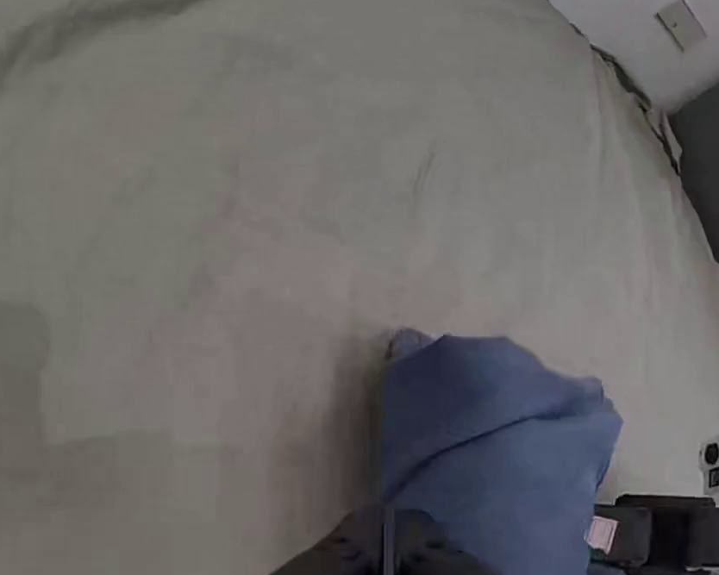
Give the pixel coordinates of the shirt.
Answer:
[490,448]

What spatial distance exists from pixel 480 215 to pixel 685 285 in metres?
0.56

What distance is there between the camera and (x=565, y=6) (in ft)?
3.57

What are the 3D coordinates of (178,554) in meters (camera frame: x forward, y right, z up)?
(0.135, -0.059, -0.084)

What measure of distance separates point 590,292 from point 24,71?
0.43 meters

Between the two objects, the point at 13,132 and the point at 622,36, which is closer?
the point at 13,132

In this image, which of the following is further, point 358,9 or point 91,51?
point 358,9

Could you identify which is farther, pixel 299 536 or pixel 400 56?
pixel 400 56

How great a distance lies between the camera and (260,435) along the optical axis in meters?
0.17

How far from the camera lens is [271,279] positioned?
20.5 cm

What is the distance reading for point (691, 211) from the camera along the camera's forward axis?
3.396ft

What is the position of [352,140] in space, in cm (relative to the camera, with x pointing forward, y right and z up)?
(27.9, -0.5, 8.6)

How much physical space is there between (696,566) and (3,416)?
33.1 cm

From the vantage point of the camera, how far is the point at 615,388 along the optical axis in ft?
1.20

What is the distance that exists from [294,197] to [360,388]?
0.10 m

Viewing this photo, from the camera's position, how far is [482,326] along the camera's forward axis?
283mm

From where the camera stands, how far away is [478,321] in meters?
0.28

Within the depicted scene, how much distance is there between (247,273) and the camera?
0.20 m
